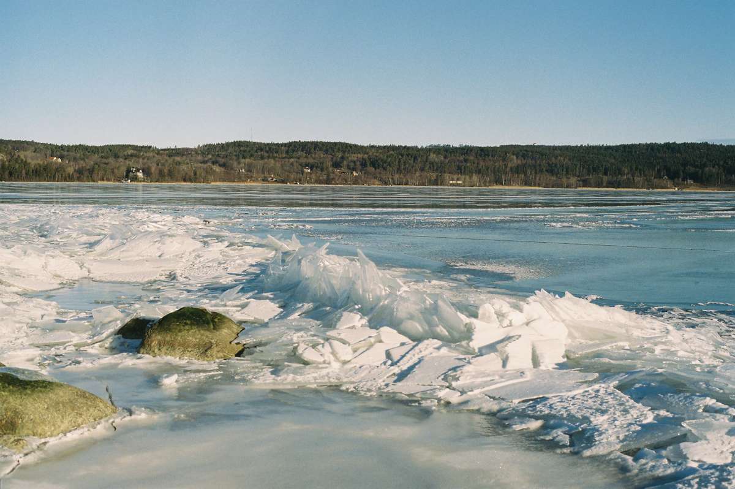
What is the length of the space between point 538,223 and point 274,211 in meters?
12.7

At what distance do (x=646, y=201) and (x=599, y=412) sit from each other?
164ft

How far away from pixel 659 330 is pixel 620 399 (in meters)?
2.38

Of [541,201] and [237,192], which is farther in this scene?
[237,192]

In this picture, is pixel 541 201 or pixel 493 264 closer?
pixel 493 264

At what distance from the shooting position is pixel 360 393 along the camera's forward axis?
462 cm

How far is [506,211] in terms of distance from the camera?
104 ft

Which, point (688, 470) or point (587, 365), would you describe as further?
point (587, 365)

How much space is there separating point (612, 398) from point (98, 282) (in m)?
7.74

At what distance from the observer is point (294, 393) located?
15.1ft

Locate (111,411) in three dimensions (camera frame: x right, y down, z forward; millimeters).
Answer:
(-1638, 1069, 4023)

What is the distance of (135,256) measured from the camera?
1177 cm

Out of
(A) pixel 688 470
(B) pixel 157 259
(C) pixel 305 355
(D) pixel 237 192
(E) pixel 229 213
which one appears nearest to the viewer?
(A) pixel 688 470

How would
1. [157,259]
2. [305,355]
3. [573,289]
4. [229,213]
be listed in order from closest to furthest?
[305,355] → [573,289] → [157,259] → [229,213]

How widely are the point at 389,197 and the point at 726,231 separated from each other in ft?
116

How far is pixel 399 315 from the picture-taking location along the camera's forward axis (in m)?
6.36

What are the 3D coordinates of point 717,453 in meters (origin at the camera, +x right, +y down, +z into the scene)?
(1.93, 1.15, 3.46)

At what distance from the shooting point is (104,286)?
360 inches

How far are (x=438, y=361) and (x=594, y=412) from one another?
1.43 metres

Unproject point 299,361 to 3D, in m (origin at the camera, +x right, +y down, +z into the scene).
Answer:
(-0.59, 1.01, 5.43)

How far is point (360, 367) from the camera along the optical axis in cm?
523

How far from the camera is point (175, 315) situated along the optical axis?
5852 millimetres

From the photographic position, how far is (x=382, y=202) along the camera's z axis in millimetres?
41812
